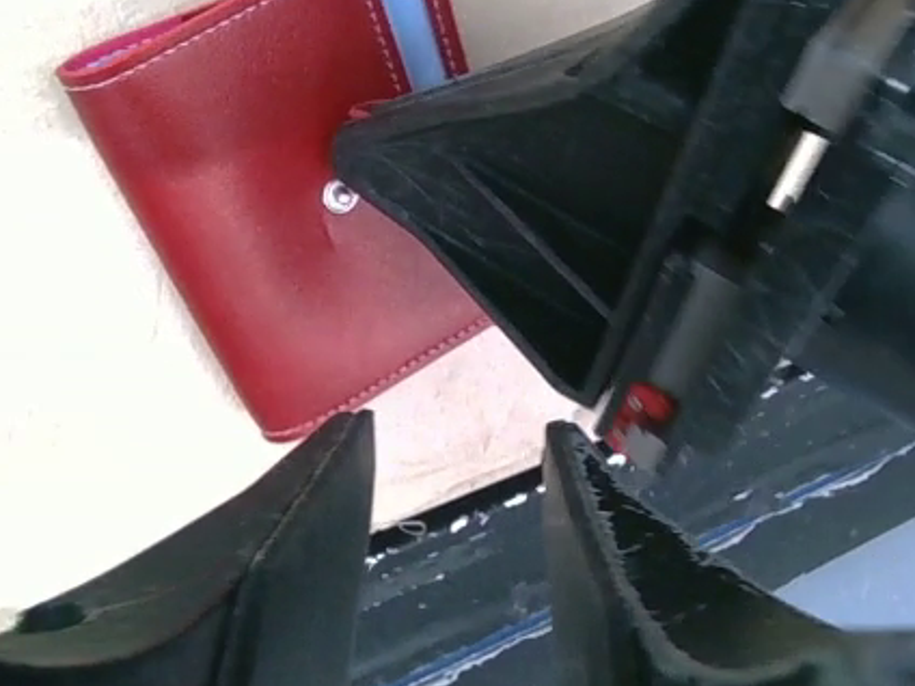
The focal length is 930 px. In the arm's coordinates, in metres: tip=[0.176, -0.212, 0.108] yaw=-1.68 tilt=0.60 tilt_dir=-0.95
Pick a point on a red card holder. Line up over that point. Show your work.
Red card holder: pixel (214, 95)
Spot straight below the gripper: (300, 235)
Error right in the picture ≈ -0.016 m
Error up in the picture ≈ 0.035 m
Picture right, in the arm's axes = (cos(yaw), sin(yaw)) = (cos(-1.68), sin(-1.68)) = (-0.109, -0.994)
Picture up, in the arm's axes = (-sin(yaw), cos(yaw)) = (0.994, -0.109)
Move = error right × picture right + error up × picture up = -0.016 × (-0.109, -0.994) + 0.035 × (0.994, -0.109) = (0.037, 0.012) m
Goal = tip + move = (0.176, -0.212) + (0.037, 0.012) = (0.213, -0.200) m
Distance to move = √(0.037² + 0.012²) = 0.039 m
Lined up to begin with (within 0.02 m)? 0.039 ≥ 0.02, so no
